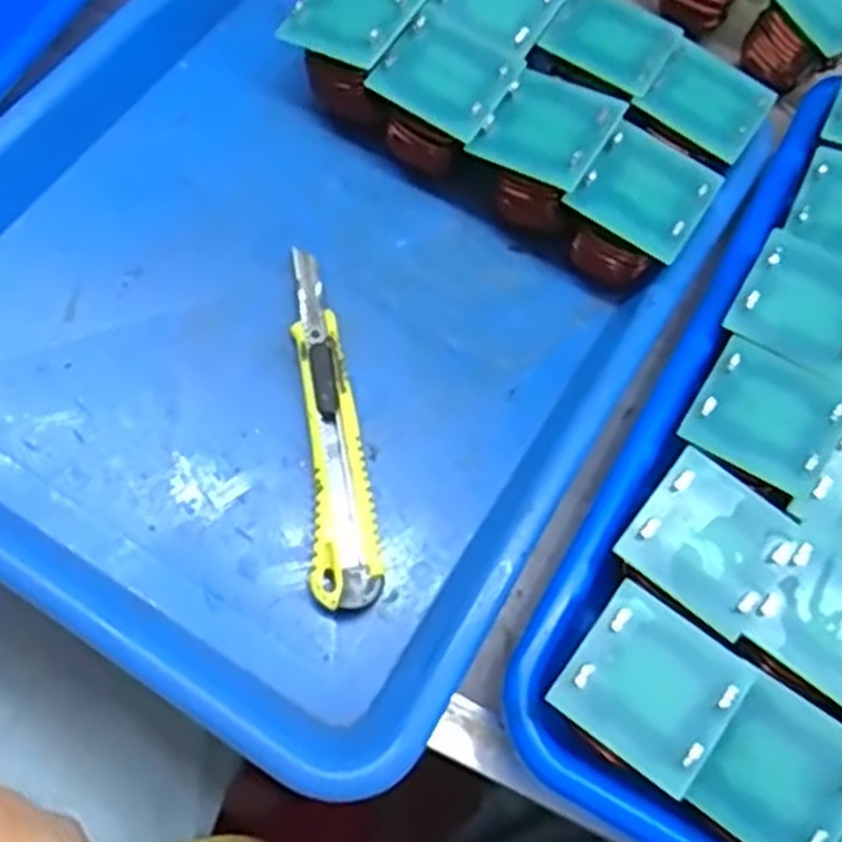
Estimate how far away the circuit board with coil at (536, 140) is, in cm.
35.1
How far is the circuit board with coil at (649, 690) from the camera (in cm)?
26.2
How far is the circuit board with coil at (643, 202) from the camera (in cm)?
34.8
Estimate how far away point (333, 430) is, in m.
0.314
